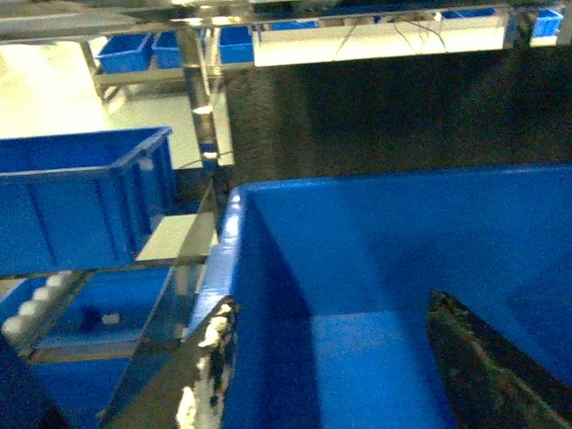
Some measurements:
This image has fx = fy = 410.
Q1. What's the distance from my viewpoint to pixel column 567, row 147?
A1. Roughly 39 centimetres.

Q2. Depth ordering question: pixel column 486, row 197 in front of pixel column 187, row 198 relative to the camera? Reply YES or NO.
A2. YES.

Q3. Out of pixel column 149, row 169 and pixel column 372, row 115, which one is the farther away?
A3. Pixel column 149, row 169.

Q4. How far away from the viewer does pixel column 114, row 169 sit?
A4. Roughly 60 centimetres.

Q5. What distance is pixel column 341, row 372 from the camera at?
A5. Roughly 39 centimetres.

